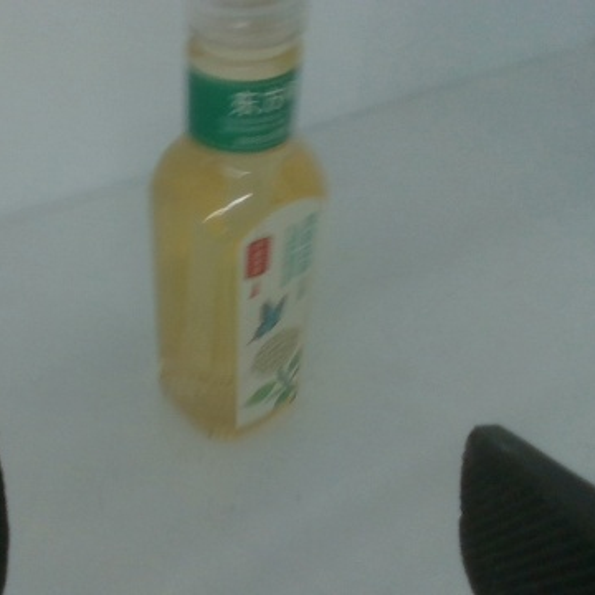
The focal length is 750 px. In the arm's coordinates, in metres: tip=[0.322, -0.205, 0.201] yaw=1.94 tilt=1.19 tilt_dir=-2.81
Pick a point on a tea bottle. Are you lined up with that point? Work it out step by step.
Tea bottle: at (240, 263)
Going straight down, the gripper lands: below the picture
Gap right in the picture: about 0.016 m
Gap up in the picture: about 0.152 m
Picture right, in the arm's axes = (cos(yaw), sin(yaw)) = (cos(1.94), sin(1.94)) = (-0.361, 0.933)
Picture up, in the arm's axes = (-sin(yaw), cos(yaw)) = (-0.933, -0.361)
Move = gap right * picture right + gap up * picture up = 0.016 * (-0.361, 0.933) + 0.152 * (-0.933, -0.361) = (-0.148, -0.040) m
New position = tip + move = (0.322, -0.205) + (-0.148, -0.040) = (0.174, -0.245) m
Distance to move = sqrt((-0.148)^2 + (-0.040)^2) = 0.153 m
Lined up (within 0.02 m)? 0.153 >= 0.02, so no
